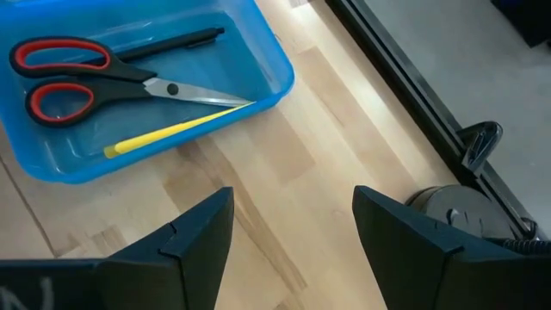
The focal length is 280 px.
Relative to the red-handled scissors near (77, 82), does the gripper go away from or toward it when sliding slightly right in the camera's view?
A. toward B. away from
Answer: B
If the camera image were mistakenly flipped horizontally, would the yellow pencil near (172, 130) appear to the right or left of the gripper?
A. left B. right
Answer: B
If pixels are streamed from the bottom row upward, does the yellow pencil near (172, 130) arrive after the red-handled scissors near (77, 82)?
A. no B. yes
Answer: A
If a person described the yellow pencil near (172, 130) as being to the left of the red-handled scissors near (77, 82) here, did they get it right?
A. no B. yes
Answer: A
